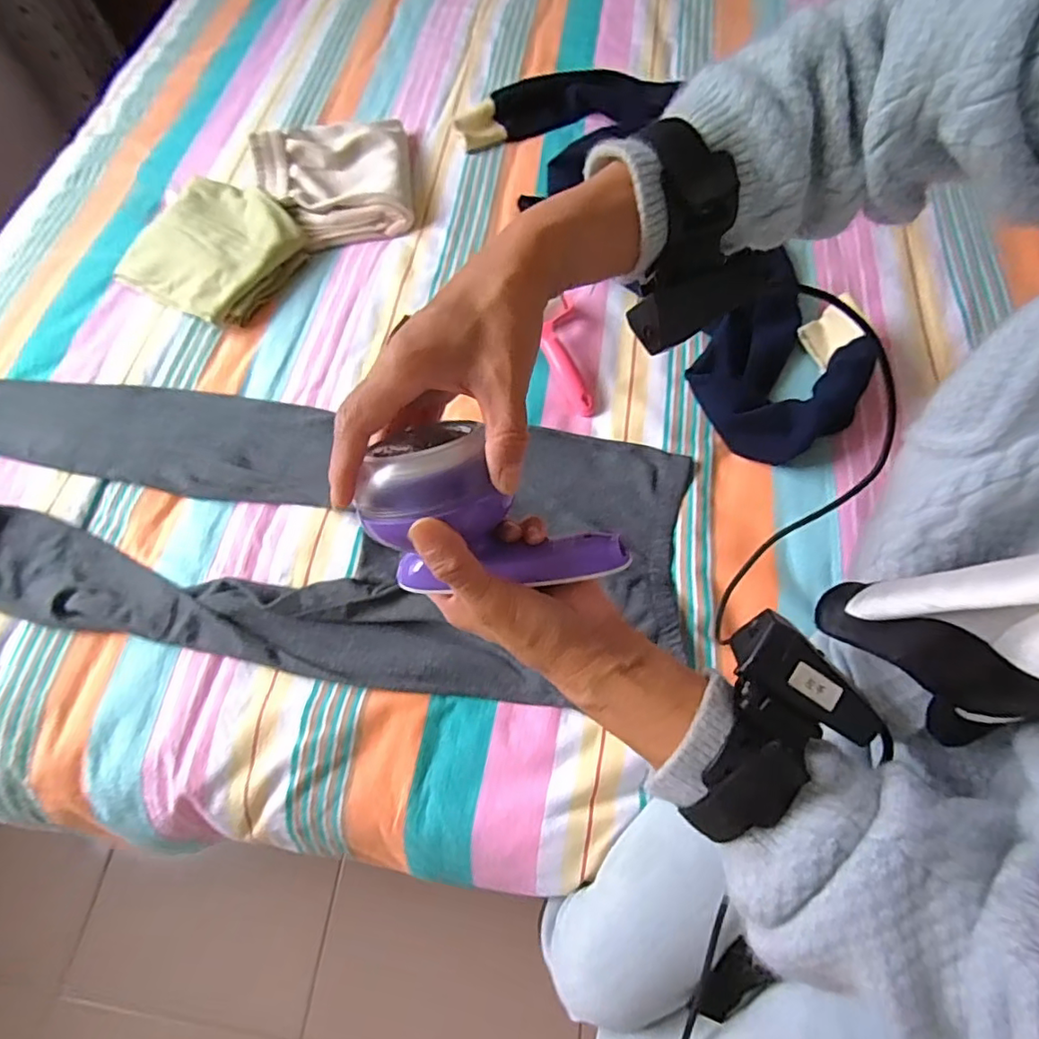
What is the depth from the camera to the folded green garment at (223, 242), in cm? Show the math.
Opposite edges: (262, 191), (167, 306)
True size across the view ≈ 21.3 cm
Apparent size = √((262 − 167)² + (306 − 191)²) = 149 px
Focal length ≈ 570 px
Depth = focal length × true size ÷ apparent size = 570 × 21.3 ÷ 149 = 81.5 cm
